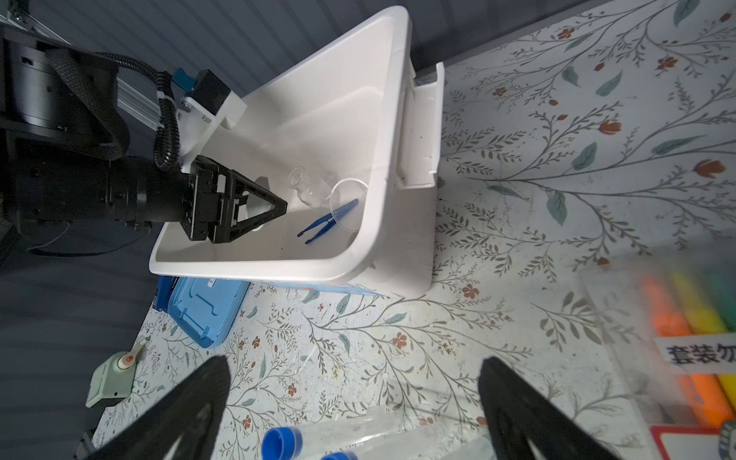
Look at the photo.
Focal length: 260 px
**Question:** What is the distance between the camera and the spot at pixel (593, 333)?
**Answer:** 20.3 cm

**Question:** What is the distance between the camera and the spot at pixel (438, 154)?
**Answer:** 16.5 cm

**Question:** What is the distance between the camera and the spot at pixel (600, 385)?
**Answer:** 19.0 cm

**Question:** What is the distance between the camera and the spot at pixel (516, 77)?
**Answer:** 33.1 cm

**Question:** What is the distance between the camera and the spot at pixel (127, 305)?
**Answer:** 67.2 cm

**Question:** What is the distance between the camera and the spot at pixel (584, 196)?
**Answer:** 24.1 cm

